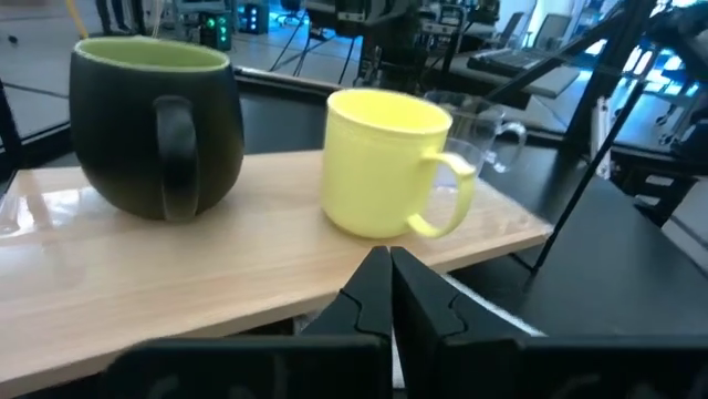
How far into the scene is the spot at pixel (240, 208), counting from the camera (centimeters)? 28.3 centimeters
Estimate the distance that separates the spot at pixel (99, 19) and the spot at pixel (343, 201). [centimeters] 509.6 centimeters
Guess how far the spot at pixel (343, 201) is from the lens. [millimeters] 265 millimeters
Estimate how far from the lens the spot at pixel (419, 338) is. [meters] 0.071 meters
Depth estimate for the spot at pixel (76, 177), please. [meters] 0.287 meters
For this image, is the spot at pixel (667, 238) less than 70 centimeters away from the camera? yep
